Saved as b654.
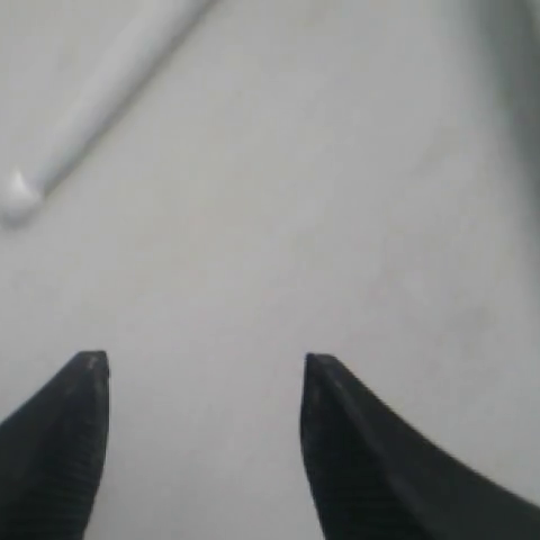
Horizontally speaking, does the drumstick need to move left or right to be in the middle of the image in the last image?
right
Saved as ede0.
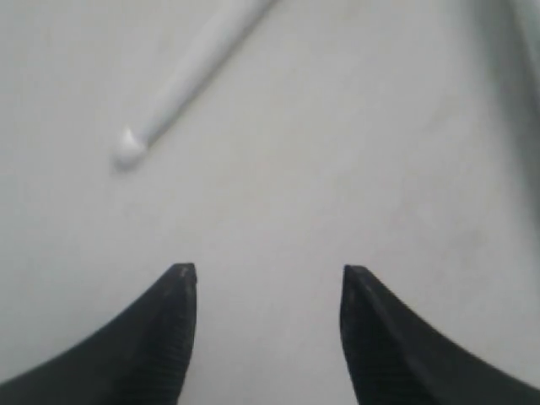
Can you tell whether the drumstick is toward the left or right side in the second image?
left
